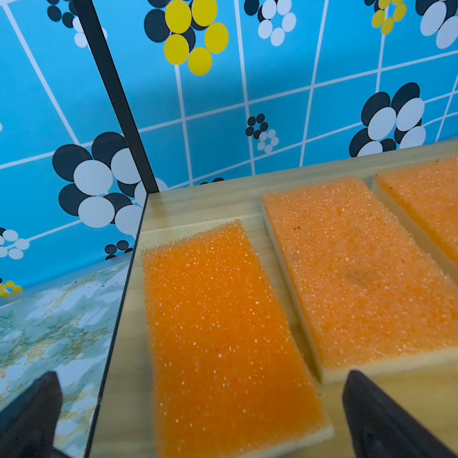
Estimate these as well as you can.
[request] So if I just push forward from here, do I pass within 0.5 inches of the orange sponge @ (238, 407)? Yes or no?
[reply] no
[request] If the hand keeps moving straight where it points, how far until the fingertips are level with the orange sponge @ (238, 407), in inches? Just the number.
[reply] 0.4
